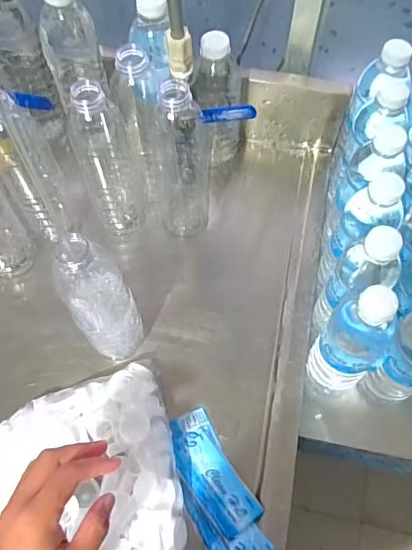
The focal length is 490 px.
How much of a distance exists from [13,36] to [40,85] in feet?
0.214

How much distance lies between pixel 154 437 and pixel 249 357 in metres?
0.145

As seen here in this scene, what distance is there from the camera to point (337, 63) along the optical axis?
0.640 m

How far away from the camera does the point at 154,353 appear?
557mm

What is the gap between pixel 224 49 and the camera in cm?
54.8

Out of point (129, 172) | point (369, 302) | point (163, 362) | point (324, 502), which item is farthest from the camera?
point (324, 502)

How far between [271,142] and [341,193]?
0.566ft

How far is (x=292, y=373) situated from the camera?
54.3 centimetres

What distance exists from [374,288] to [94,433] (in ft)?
1.022

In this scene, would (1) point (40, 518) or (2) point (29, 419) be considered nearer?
(1) point (40, 518)

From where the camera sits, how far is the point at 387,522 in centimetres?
123.8

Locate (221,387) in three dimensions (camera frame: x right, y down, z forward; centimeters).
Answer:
(1.7, 12.8, 54.2)

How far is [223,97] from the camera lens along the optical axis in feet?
1.944

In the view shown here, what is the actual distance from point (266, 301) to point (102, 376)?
21.3cm

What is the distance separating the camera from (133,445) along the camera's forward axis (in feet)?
1.532

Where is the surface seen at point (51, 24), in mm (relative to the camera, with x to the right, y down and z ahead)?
(-169, -271, 559)

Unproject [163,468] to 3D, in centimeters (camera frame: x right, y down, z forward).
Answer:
(-4.1, 19.1, 46.4)

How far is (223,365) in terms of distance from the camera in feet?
1.817

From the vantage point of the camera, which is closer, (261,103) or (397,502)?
(261,103)

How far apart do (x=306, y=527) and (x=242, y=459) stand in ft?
2.936

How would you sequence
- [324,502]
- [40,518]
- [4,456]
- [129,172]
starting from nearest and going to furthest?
[40,518]
[4,456]
[129,172]
[324,502]

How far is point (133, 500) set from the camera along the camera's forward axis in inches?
17.42
